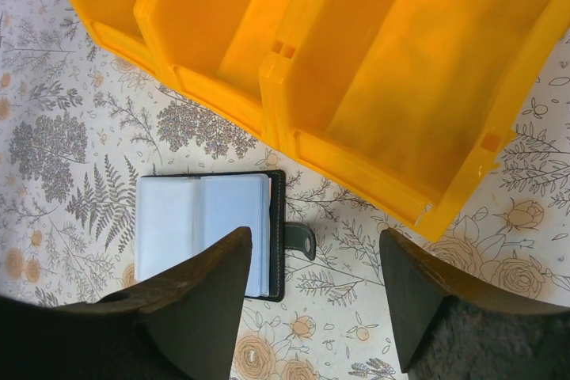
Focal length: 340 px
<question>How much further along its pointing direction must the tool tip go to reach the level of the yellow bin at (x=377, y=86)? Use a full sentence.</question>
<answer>To be level with the yellow bin at (x=377, y=86), the gripper must still advance 13.6 centimeters.</answer>
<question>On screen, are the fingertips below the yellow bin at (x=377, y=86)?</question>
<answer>Yes.</answer>
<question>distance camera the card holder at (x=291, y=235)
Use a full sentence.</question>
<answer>The camera is separated from the card holder by 27.0 centimeters.</answer>
